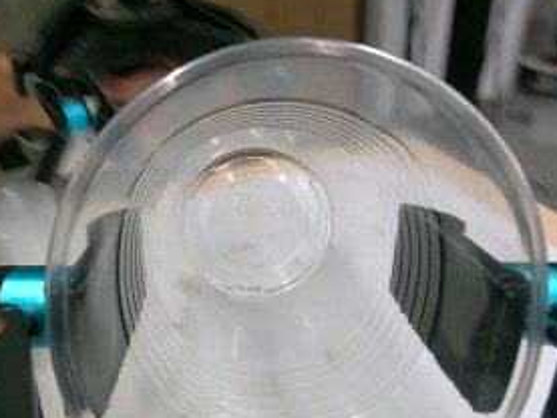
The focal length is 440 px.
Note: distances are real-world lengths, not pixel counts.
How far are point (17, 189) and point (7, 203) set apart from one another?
0.014 m

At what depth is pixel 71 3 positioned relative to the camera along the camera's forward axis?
22.6 centimetres

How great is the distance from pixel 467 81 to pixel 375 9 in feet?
2.888

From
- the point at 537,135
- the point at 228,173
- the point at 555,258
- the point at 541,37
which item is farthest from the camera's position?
the point at 541,37

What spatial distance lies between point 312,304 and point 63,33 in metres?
0.193

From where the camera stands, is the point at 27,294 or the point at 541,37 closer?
the point at 27,294

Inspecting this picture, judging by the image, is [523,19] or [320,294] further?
[523,19]

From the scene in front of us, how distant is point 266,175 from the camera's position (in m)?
0.129

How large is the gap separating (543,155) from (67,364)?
231.2 cm

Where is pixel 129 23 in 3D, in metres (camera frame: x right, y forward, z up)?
(-0.080, 0.227, 0.100)

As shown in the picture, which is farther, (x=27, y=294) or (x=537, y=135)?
(x=537, y=135)

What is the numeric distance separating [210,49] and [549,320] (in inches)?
8.46

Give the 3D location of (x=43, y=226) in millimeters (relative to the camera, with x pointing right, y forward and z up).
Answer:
(-122, 213, -9)

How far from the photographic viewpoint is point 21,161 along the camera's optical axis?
252.9 cm

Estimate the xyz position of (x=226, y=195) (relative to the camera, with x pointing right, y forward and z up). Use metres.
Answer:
(-0.015, 0.127, 0.004)

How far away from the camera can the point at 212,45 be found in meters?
0.247

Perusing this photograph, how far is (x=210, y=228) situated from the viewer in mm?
125

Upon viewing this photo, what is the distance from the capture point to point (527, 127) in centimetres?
230.4

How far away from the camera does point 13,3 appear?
2.122m

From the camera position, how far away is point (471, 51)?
1.311 m

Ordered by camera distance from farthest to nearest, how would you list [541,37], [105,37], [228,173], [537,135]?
[541,37] → [537,135] → [105,37] → [228,173]

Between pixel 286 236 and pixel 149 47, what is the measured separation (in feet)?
0.522

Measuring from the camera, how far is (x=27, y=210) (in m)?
0.210
